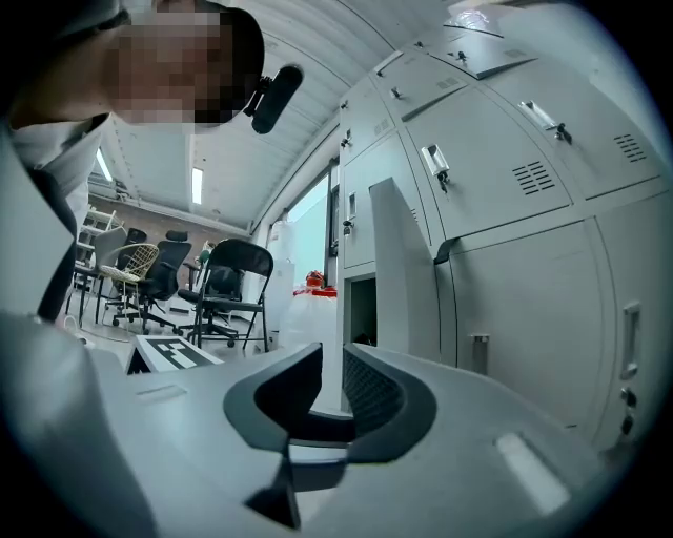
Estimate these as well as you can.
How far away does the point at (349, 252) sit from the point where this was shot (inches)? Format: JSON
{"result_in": 18.9}
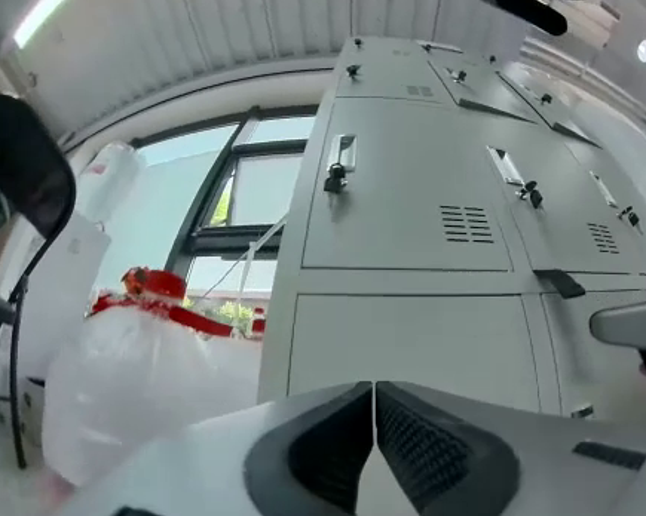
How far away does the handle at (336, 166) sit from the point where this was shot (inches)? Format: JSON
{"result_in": 11.2}
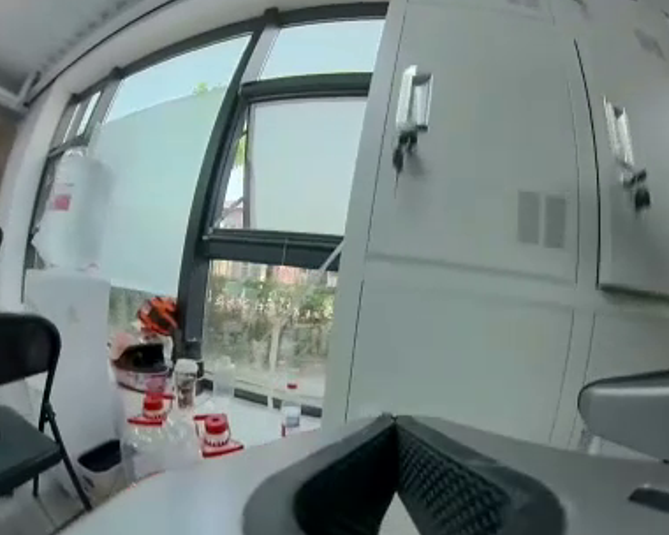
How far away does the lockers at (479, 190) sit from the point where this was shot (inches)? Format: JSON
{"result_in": 10.9}
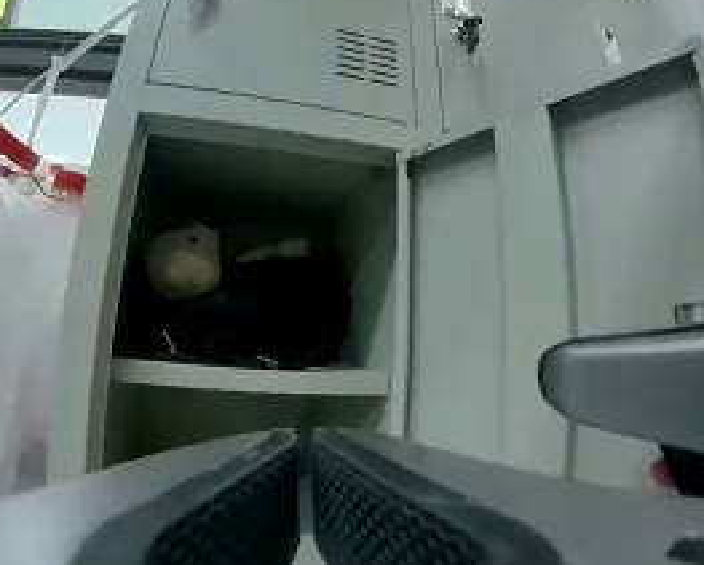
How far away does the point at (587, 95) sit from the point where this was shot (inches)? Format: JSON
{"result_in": 9.5}
